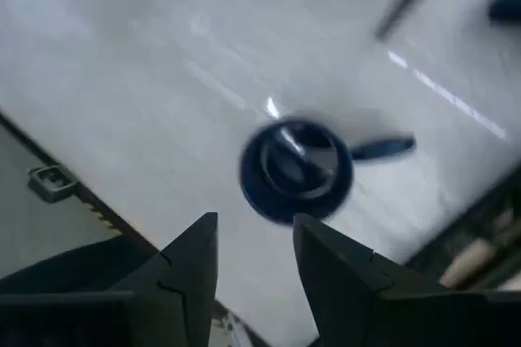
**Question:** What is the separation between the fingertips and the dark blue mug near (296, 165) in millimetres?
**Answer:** 205mm.

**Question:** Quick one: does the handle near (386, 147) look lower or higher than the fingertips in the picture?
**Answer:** Higher.

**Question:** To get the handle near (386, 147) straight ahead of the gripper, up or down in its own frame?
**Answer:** Down.

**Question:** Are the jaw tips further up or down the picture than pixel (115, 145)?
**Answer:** Down.

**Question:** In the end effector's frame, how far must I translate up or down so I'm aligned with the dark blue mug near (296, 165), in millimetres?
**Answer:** 45mm down.

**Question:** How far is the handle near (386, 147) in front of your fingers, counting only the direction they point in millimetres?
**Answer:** 190mm.

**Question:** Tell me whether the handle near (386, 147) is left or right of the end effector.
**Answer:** Right.

